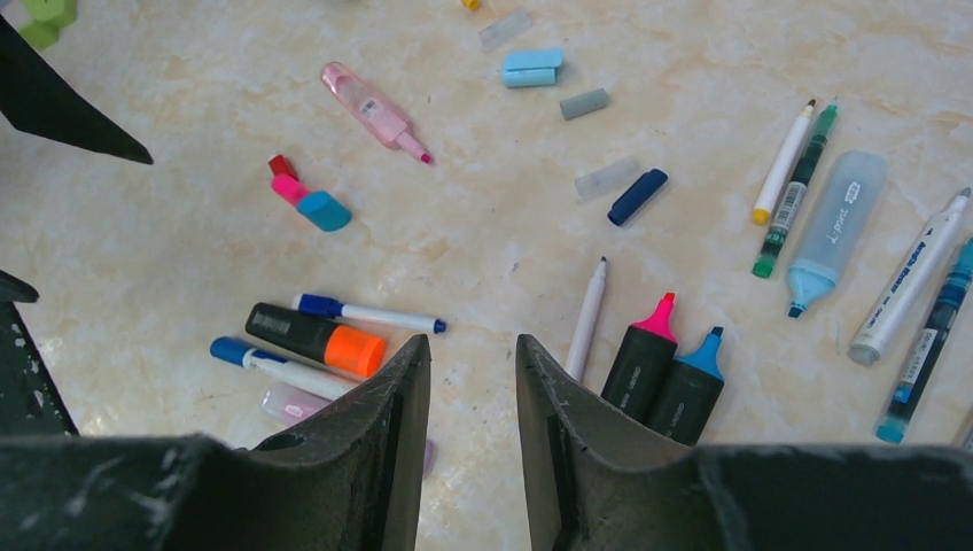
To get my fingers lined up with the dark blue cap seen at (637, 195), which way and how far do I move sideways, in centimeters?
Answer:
Roughly 10 cm right.
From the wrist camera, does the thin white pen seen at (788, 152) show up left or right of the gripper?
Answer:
Right, that's it.
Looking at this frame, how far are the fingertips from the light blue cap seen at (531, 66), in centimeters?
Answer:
Looks like 26 cm.
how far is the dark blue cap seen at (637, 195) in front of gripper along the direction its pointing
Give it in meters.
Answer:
0.15 m more.
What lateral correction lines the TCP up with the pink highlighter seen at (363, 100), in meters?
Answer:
Should be 0.09 m left.
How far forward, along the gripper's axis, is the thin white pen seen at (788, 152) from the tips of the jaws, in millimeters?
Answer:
162 mm.
